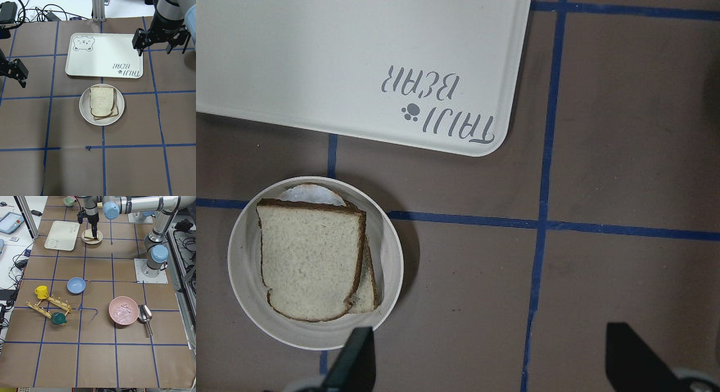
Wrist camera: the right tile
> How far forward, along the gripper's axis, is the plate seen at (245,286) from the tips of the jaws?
26.9 cm
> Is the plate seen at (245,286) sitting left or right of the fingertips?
left
